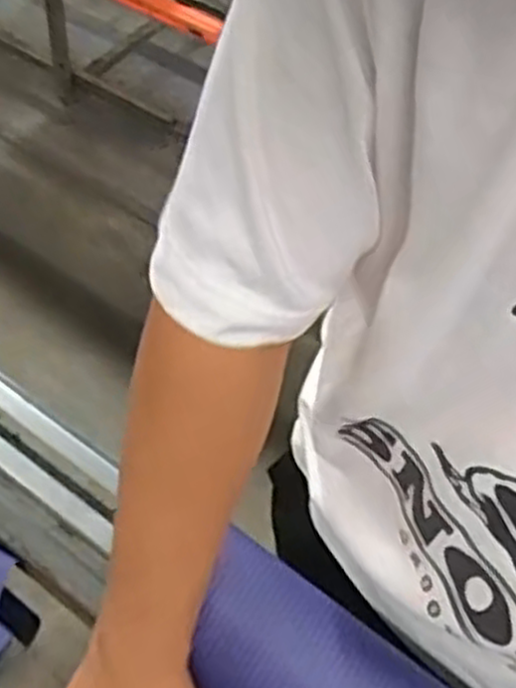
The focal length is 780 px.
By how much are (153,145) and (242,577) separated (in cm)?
135.2

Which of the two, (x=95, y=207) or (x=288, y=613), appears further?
(x=95, y=207)

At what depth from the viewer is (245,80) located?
30.4 centimetres

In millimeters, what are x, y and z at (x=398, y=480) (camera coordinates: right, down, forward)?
(76, 72, 452)

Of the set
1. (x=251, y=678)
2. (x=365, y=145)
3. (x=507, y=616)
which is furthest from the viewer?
(x=251, y=678)

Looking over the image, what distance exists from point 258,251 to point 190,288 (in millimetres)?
40

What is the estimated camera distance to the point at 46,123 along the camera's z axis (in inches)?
78.00

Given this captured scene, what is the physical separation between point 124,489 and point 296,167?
22.1cm

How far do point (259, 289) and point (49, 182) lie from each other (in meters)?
1.536

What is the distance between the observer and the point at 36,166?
1.782 metres

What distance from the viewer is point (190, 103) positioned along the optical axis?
2.167 meters

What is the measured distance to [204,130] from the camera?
0.338 metres

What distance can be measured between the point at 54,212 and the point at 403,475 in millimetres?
1451

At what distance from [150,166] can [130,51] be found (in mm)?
534

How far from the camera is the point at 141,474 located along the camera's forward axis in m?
0.442

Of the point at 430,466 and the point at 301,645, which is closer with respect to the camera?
the point at 430,466

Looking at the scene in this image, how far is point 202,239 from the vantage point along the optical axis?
0.348 meters

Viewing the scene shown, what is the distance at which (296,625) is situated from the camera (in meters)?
0.564

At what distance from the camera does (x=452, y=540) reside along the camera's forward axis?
41.5 centimetres

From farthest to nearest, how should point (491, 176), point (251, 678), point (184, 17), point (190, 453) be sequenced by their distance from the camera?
1. point (184, 17)
2. point (251, 678)
3. point (190, 453)
4. point (491, 176)

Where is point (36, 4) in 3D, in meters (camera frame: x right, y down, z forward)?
(-0.656, -1.001, 2.128)

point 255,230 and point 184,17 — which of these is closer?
point 255,230

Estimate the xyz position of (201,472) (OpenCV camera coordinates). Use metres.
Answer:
(-0.033, 0.069, 0.449)
